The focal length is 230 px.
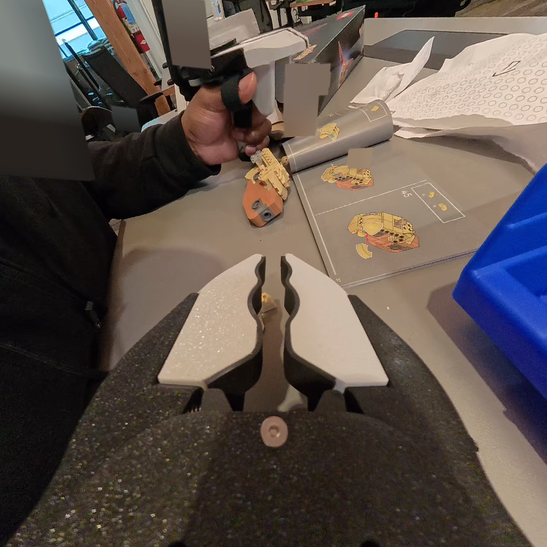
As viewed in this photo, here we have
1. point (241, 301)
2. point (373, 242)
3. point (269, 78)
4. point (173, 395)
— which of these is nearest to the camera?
point (173, 395)

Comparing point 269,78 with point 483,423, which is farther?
point 269,78

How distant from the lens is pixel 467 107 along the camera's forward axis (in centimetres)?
23.9

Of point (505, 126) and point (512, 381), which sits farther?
point (505, 126)

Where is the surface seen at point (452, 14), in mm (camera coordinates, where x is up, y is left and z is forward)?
(2054, -1421, 1819)

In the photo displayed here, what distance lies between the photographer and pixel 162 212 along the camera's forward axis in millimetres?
352

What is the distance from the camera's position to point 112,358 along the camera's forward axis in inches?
8.48

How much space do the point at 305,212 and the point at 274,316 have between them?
12.8 centimetres

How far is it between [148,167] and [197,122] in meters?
0.105

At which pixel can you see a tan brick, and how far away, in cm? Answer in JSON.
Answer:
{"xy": [267, 302], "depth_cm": 19.2}

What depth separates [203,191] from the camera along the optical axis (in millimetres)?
355

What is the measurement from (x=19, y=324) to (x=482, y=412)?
30.9 centimetres

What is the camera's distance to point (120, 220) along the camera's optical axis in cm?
38.3

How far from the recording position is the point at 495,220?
184 millimetres

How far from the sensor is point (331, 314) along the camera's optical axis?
0.281ft

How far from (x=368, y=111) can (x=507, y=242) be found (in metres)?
0.245

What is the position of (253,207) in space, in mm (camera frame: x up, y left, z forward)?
(74, 22, 258)

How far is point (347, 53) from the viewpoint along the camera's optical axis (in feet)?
1.384
